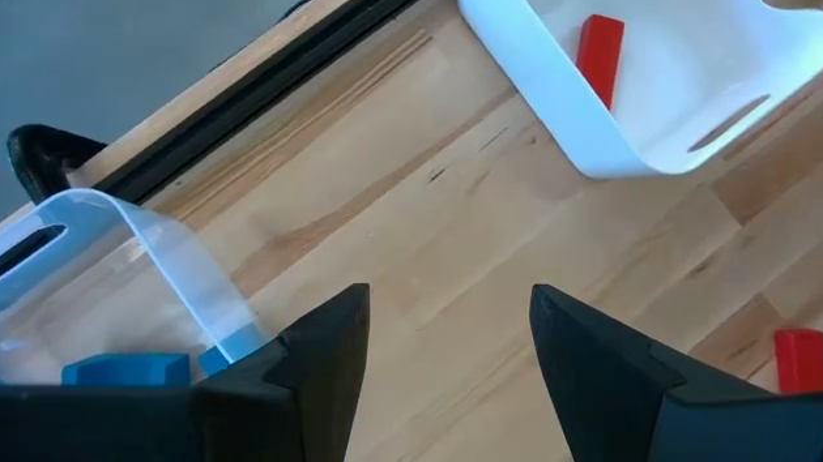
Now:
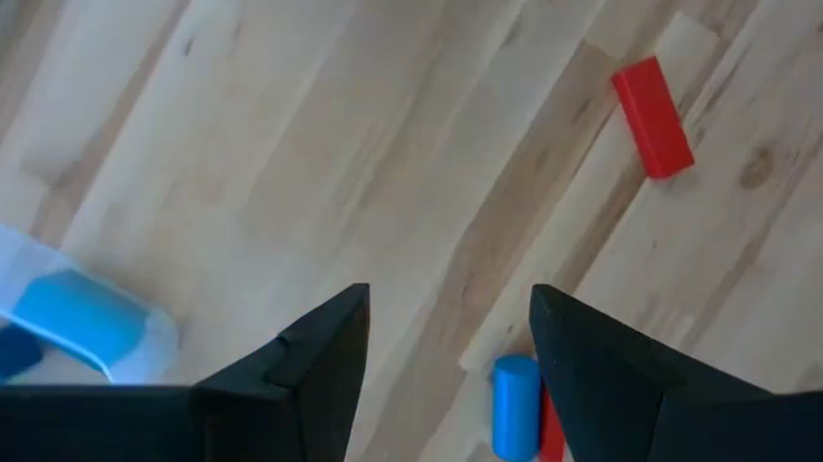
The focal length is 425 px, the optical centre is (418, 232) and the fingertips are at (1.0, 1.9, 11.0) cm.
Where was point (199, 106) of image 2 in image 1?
[423, 227]
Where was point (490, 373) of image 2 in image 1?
out of view
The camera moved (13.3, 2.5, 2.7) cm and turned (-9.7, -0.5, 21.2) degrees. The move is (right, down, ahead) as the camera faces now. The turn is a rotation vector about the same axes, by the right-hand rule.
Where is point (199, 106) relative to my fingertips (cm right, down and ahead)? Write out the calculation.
Match in image 1: (423, 227)
Lens distortion: small
Without the rotation = (423, 227) rotated by (9.7, 0.5, -21.2) degrees = (411, 154)
Parallax in x = 411 − 199 = 212 px
Pixels from centre = 411 − 418 = -7 px
Depth = (focal length × move right − pixels from centre × move ahead) ÷ parallax = (425 × 13.3 − (-7) × 2.7) ÷ 212 = (5652.5 − (-18.9)) ÷ 212 = 5671.4 ÷ 212 = 26.8 cm
Right of the camera ≈ -14.0 cm
Down from the camera ≈ -8.0 cm
Offset = (right, down, depth) − fingertips = (-14.0, -8.0, 26.8) − (1.0, 1.9, 11.0) = (-15.0, -9.9, 15.8) cm
Between the fingers? no
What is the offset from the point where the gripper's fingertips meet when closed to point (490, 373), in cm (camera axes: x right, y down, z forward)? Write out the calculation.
Match in image 1: out of view, so can't triangulate
Depth ≈ 29.6 cm
Right of the camera = (x − centre x) × depth ÷ focal length = (490 − 418) × 29.6 ÷ 425 = 5.0 cm
Down from the camera = (y − centre y) × depth ÷ focal length = (373 − 232) × 29.6 ÷ 425 = 9.8 cm
Offset = (right, down, depth) − fingertips = (5.0, 9.8, 29.6) − (1.0, 1.9, 11.0) = (4.0, 7.9, 18.6) cm
Between the fingers? no
